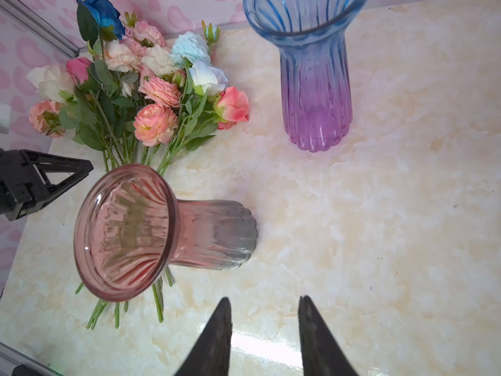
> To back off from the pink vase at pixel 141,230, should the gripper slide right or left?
right
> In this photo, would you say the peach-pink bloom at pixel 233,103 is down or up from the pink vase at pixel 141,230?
up
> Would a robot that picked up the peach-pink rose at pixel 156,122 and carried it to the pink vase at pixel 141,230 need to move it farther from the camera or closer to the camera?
closer
